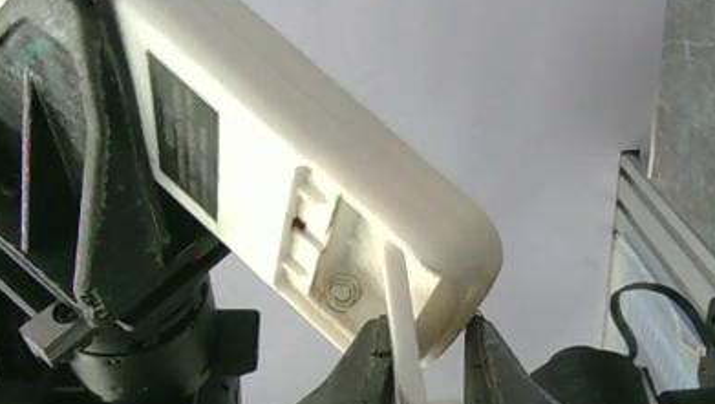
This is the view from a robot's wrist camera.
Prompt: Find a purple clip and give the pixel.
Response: Purple clip not visible.

Prompt: Give the pixel coordinates of the remote.
Response: (196, 112)

